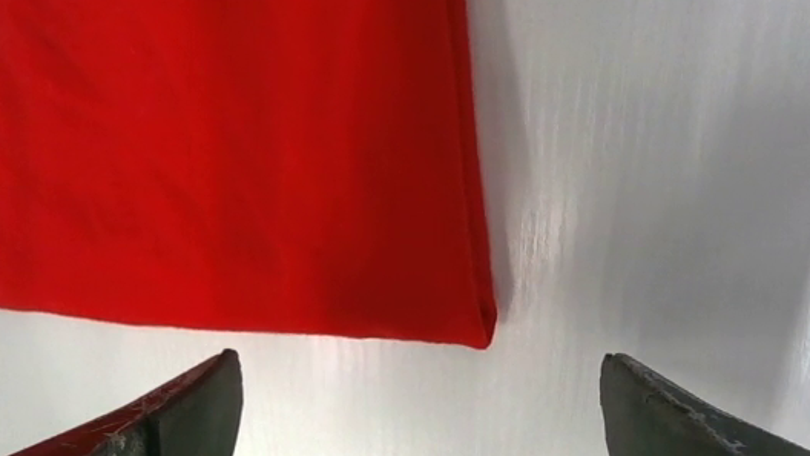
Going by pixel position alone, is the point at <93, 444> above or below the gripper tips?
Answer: The point at <93, 444> appears below the gripper tips in the camera image.
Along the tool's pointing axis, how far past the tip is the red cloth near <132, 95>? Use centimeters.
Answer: I'd say 7.5 centimeters.
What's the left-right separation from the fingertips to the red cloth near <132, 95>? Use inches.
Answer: Estimate: 3.1 inches to the left.
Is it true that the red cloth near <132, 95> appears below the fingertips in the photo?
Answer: No.
